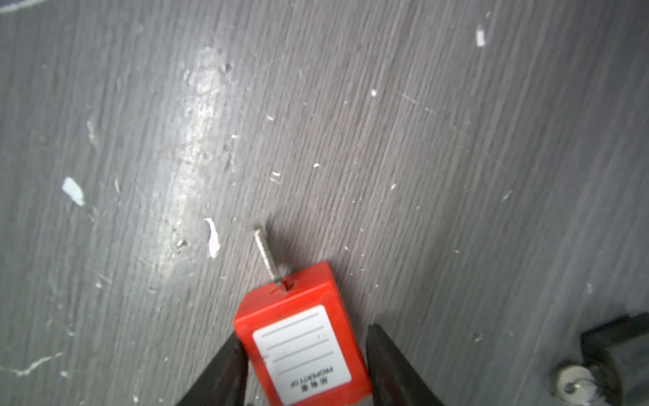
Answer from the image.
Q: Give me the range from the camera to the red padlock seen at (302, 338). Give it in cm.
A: 7.9
